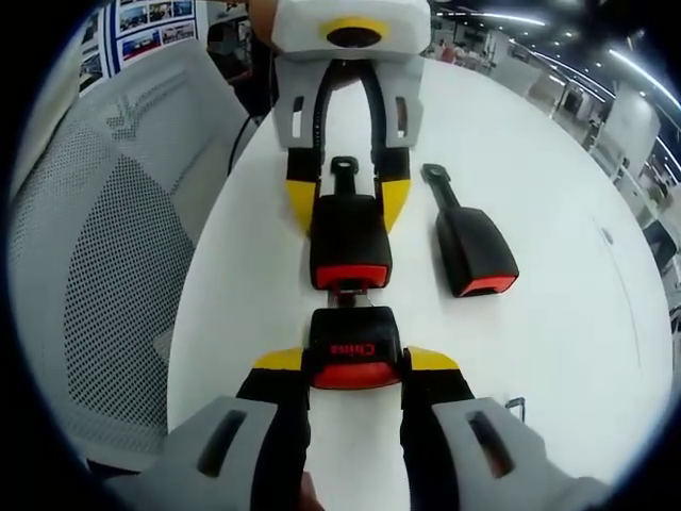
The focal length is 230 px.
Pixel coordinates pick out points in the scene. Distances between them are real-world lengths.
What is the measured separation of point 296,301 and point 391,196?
0.330 ft

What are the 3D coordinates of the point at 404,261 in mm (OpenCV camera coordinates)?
(46, 6, 175)

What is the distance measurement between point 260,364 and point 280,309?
0.065 meters

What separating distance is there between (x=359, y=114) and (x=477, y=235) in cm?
29.3

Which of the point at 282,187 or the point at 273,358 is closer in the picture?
the point at 273,358

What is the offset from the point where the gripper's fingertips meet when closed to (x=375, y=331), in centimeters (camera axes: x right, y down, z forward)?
(1.2, -1.9, -0.8)

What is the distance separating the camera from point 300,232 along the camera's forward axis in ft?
0.612

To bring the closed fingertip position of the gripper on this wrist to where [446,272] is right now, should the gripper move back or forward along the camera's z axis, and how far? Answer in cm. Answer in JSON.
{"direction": "forward", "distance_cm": 4.3}

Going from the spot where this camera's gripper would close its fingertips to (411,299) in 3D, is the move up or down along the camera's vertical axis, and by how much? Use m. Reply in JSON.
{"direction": "up", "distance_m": 0.028}

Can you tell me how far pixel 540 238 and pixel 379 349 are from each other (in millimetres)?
243

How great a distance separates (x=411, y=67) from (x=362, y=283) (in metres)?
0.144

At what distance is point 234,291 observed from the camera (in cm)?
15.3

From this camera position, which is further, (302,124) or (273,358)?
(302,124)

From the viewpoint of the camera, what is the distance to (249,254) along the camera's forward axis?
0.563 feet

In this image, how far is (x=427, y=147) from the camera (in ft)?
0.885

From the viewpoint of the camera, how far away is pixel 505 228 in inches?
7.84

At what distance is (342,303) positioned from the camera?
13.7cm

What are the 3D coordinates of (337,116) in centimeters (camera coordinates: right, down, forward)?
(-1.4, -22.2, 31.7)

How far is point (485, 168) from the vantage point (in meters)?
0.252

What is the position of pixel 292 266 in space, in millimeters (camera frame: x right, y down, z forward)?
(-41, 10, 168)

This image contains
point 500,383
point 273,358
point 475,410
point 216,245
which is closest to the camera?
point 475,410

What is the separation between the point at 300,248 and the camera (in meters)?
0.177

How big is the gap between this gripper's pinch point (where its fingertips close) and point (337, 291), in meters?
0.043

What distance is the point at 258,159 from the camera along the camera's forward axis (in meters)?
0.248

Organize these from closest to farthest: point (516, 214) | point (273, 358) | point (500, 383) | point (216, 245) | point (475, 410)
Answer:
point (475, 410)
point (273, 358)
point (500, 383)
point (216, 245)
point (516, 214)

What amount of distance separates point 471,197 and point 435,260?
10.5 cm

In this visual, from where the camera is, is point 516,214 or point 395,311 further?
point 516,214
